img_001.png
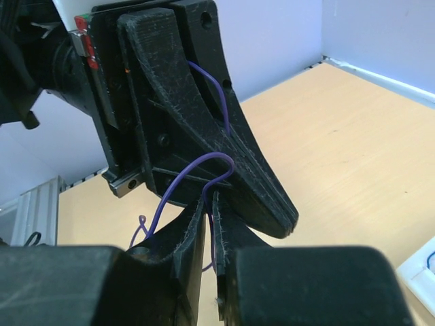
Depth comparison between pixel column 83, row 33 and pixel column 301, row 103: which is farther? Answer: pixel column 301, row 103
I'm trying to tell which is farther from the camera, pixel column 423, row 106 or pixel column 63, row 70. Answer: pixel column 423, row 106
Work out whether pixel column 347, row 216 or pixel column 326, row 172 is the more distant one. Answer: pixel column 326, row 172
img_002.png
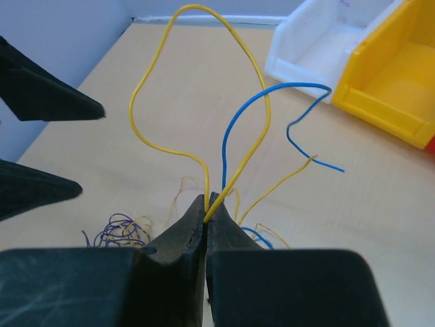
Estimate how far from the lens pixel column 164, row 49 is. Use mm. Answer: about 593 mm
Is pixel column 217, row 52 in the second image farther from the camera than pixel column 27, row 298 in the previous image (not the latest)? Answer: yes
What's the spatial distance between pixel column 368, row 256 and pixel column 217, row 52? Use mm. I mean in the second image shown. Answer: about 436 mm
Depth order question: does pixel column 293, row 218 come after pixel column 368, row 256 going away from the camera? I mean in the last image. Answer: yes
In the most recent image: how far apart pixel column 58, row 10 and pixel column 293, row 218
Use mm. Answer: about 675 mm
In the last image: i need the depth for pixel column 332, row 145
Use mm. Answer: about 353 mm
